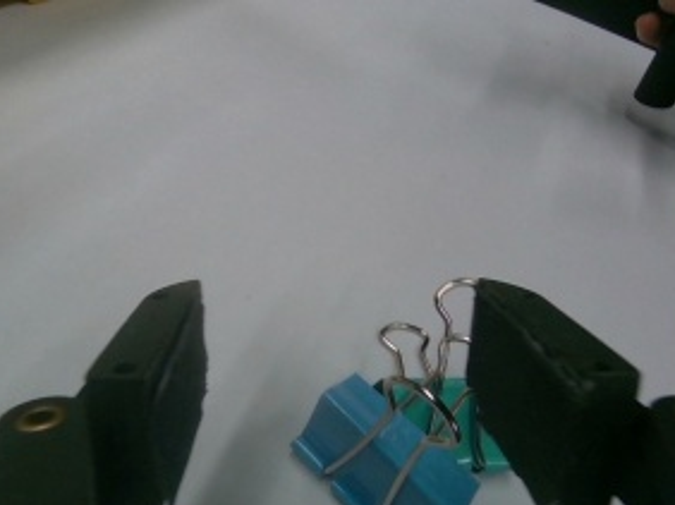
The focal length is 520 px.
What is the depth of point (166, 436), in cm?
7.6
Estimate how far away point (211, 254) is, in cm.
19.0
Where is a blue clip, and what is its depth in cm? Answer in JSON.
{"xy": [405, 489], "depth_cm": 12.4}
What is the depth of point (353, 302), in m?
0.19
